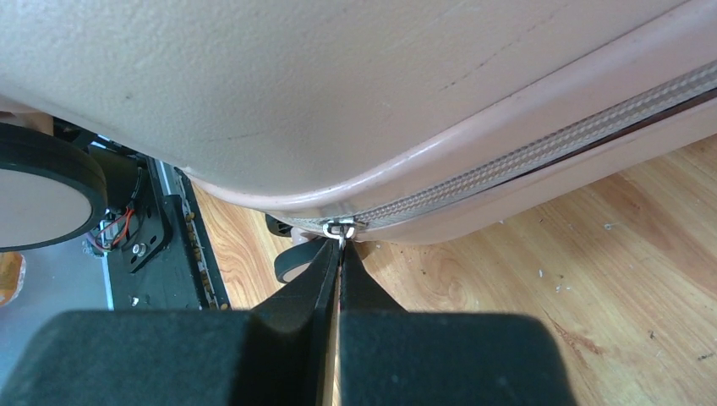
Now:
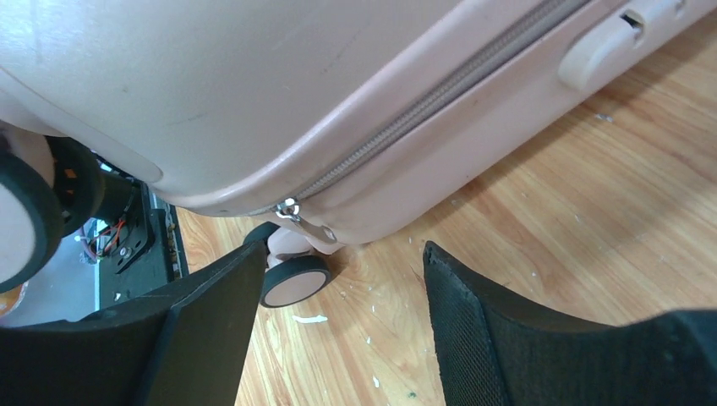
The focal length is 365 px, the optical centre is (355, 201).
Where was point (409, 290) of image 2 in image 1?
hidden
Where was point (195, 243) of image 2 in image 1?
[227, 244]
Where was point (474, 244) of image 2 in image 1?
[647, 291]
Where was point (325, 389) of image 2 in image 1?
out of view
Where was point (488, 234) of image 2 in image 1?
[670, 279]
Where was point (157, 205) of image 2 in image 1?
[171, 191]
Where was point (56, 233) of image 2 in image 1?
moved
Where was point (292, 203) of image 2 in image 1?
moved
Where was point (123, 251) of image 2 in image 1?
[136, 248]
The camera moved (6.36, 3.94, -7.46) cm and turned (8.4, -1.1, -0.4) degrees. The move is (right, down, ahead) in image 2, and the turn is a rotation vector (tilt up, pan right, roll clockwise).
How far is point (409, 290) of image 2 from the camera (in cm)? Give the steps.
Same point in image 1: hidden, so can't triangulate
Estimated depth ≈ 24.5 cm
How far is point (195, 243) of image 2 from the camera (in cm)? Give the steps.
Same point in image 1: (227, 244)
Lens distortion: small
Without the rotation = (227, 244) rotated by (-8.4, 1.1, 0.4) degrees = (231, 298)
Disparity in y = 298 − 243 = 55 px
Pixels from centre = 298 − 201 = 97 px
Depth = (focal length × move down − pixels from centre × move ahead) ÷ disparity = (365 × 3.94 − 97 × (-7.46)) ÷ 55 = (1438.1 − (-723.62)) ÷ 55 = 2161.72 ÷ 55 = 39.3 cm
